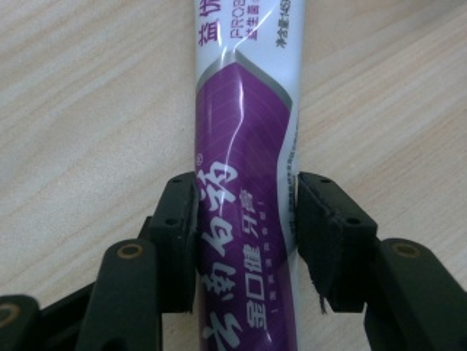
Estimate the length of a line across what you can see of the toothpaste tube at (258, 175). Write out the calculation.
Actual size ≈ 2.7 cm
Endpoints: (197, 175), (294, 175)
Size in the image = 294 - 197 = 97 px
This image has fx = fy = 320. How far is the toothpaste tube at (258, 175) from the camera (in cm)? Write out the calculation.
Depth = focal length · actual size / size in the image = 320 · 2.7 / 97 = 8.9 cm
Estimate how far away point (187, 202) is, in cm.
7.8
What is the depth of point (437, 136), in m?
0.12
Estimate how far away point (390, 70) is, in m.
0.12
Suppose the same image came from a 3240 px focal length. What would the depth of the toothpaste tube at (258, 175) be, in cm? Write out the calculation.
Depth = focal length · actual size / size in the image = 3240 · 2.7 / 97 = 90.2 cm
